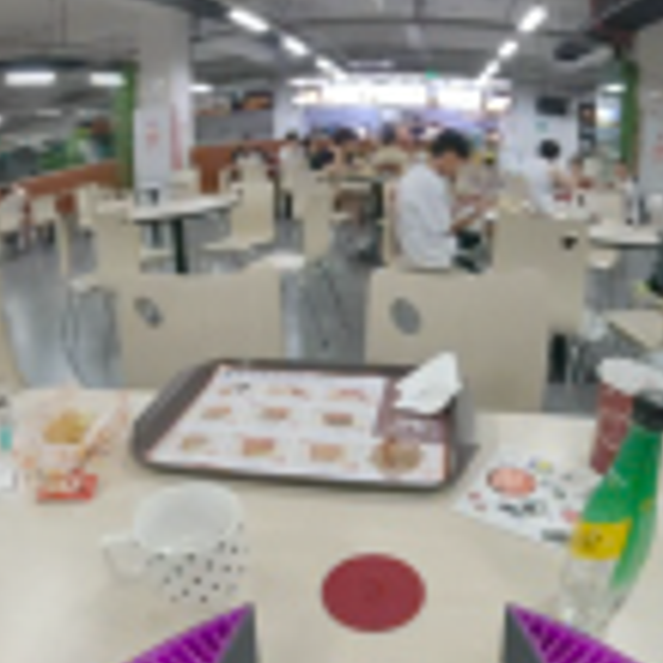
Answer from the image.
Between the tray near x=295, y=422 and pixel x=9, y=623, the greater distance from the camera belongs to the tray near x=295, y=422.
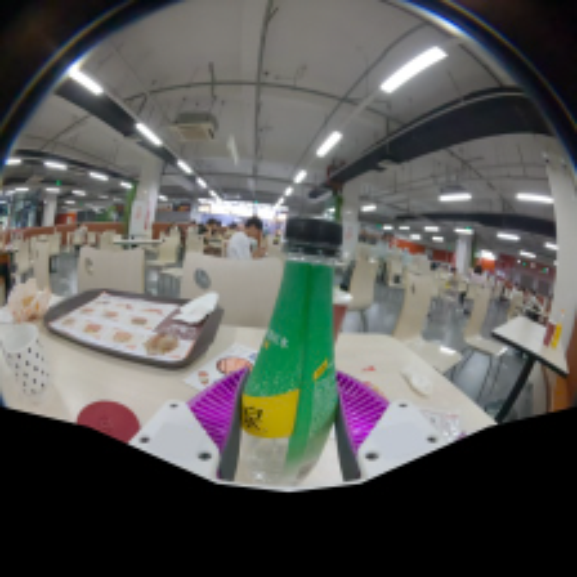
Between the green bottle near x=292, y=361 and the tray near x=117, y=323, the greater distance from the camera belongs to the tray.
